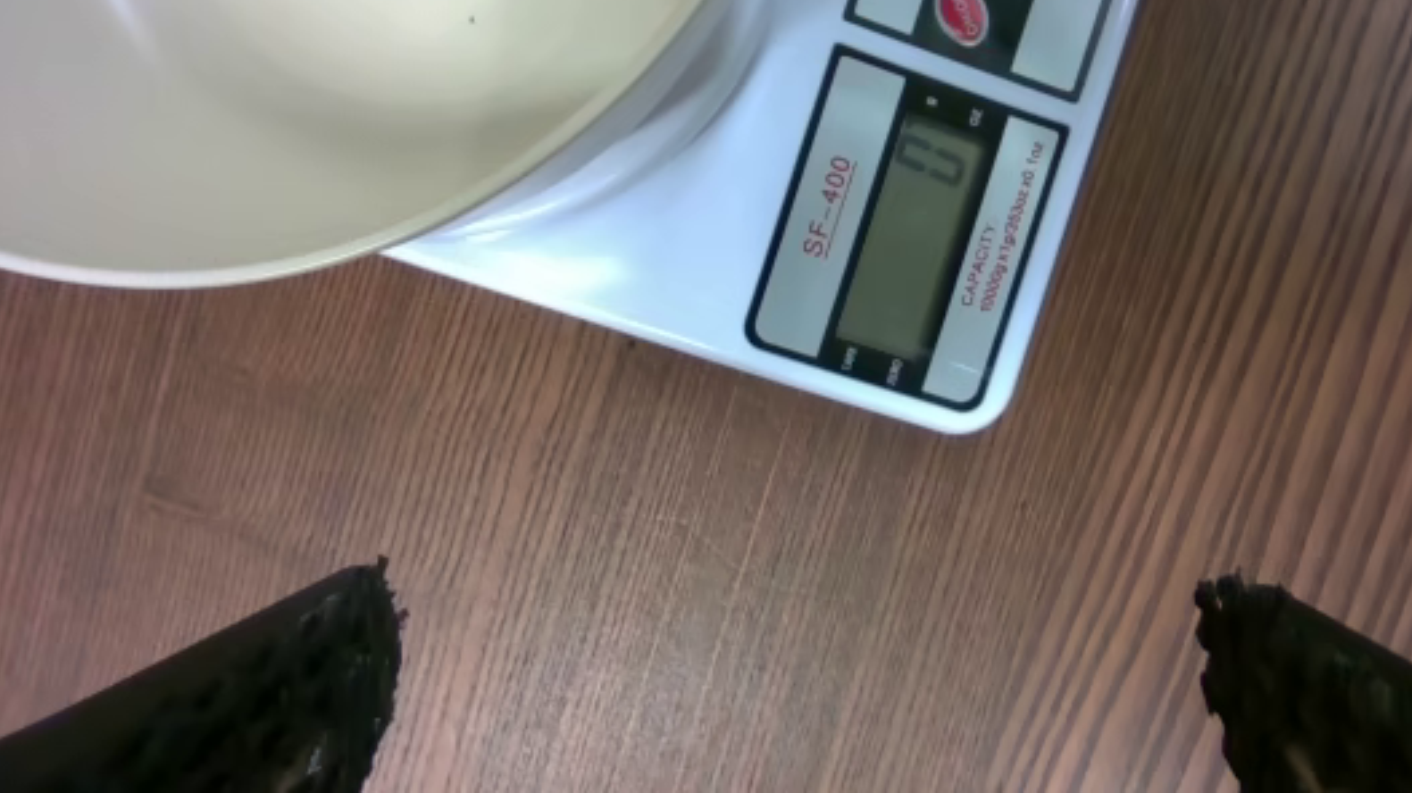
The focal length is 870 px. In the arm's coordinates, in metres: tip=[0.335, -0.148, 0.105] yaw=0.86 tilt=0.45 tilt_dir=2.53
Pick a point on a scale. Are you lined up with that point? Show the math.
Scale: at (810, 231)
Where the gripper would land: (840, 447)
Gap right in the picture ≈ -0.006 m
Gap up in the picture ≈ 0.050 m
Picture right, in the arm's axes = (cos(yaw), sin(yaw)) = (cos(0.86), sin(0.86)) = (0.652, 0.758)
Picture up, in the arm's axes = (-sin(yaw), cos(yaw)) = (-0.758, 0.652)
Move = gap right × picture right + gap up × picture up = -0.006 × (0.652, 0.758) + 0.050 × (-0.758, 0.652) = (-0.042, 0.028) m
New position = tip + move = (0.335, -0.148) + (-0.042, 0.028) = (0.293, -0.120) m
Length of the move = √((-0.042)² + 0.028²) = 0.050 m
Lined up (within 0.02 m)? 0.050 ≥ 0.02, so no
